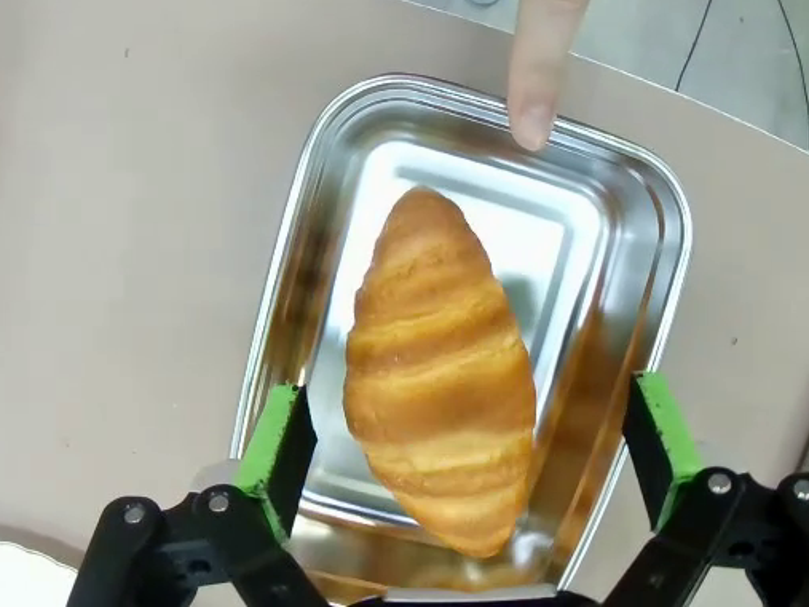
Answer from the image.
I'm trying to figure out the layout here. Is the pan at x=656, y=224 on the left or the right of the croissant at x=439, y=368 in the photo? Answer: Right
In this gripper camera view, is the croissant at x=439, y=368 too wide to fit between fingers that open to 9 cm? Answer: No
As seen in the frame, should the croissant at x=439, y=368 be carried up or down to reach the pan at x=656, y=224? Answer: Up
